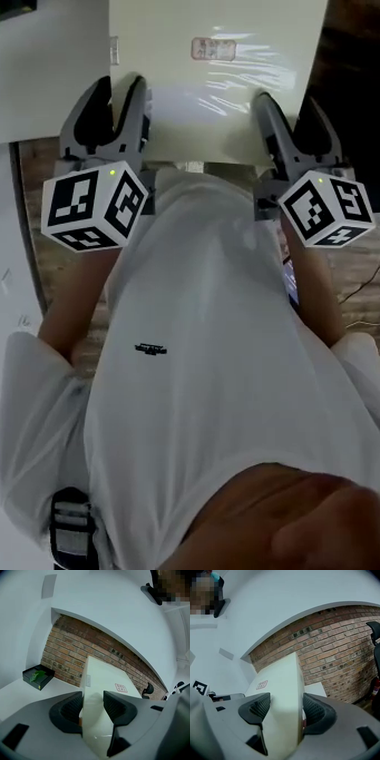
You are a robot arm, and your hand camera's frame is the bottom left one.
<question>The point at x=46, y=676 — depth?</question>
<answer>roughly 0.410 metres</answer>
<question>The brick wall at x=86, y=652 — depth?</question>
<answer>roughly 0.590 metres</answer>
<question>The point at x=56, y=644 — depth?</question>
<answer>roughly 0.512 metres</answer>
